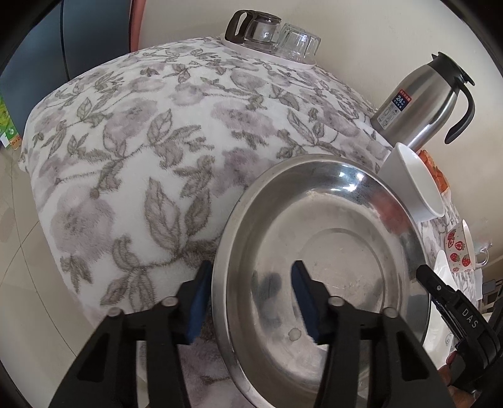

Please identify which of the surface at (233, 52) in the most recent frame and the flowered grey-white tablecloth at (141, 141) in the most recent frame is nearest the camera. The flowered grey-white tablecloth at (141, 141) in the most recent frame
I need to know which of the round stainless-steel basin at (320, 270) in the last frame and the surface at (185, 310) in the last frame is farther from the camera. The round stainless-steel basin at (320, 270) in the last frame
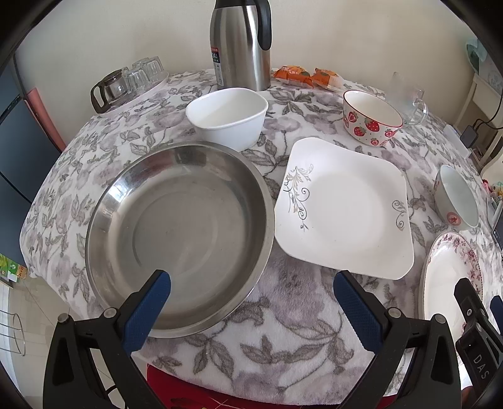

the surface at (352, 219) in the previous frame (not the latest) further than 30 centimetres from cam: No
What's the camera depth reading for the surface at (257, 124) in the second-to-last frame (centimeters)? 20.4 centimetres
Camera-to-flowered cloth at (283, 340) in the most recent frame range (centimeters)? 15.4 centimetres
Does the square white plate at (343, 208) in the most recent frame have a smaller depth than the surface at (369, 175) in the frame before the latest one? No
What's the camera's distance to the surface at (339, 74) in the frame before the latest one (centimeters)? 42.6 centimetres
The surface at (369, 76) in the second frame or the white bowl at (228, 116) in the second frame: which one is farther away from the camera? The surface at (369, 76) in the second frame
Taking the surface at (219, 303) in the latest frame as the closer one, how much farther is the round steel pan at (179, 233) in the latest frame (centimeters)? 5.4 centimetres
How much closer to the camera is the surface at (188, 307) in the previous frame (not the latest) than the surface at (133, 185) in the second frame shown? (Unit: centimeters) 16.2 centimetres
